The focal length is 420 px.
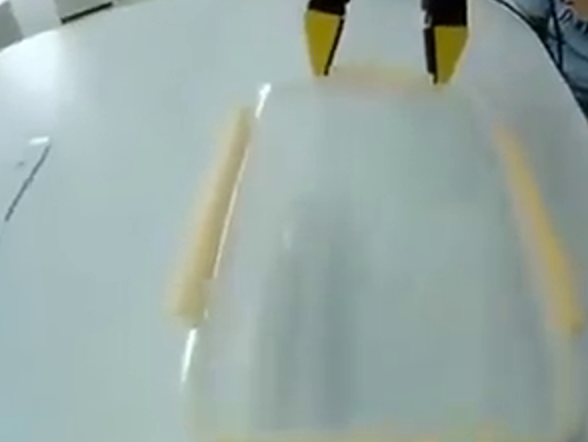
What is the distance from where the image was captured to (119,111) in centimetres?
44.3

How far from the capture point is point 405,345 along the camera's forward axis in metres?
0.178

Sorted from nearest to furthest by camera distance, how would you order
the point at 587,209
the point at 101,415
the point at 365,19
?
the point at 101,415 < the point at 587,209 < the point at 365,19

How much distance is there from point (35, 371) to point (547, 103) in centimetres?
49.3

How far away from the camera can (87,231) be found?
0.324 m

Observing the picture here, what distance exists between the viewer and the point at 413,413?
15.9cm

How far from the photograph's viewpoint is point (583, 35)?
25.44 inches

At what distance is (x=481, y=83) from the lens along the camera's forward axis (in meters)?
0.376

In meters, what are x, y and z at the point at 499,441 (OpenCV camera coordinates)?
(0.095, 0.106, 0.165)

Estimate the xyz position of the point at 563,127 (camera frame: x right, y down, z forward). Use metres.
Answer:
(0.238, -0.094, 0.321)

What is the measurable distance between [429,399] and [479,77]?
0.342 meters

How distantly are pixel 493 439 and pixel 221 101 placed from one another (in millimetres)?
373

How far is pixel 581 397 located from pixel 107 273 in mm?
321

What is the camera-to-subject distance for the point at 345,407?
16.7 centimetres

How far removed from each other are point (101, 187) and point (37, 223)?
76 mm

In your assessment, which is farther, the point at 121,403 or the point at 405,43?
the point at 405,43

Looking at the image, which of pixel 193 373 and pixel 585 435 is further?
pixel 193 373

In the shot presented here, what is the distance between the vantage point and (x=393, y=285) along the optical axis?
0.201 m

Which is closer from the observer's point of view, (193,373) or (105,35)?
(193,373)

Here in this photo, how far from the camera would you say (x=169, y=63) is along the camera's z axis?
19.72 inches

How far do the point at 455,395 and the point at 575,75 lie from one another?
84.3cm

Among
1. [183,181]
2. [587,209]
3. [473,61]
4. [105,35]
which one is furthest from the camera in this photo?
[105,35]

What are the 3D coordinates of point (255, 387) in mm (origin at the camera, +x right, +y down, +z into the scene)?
(-24, 87, 213)
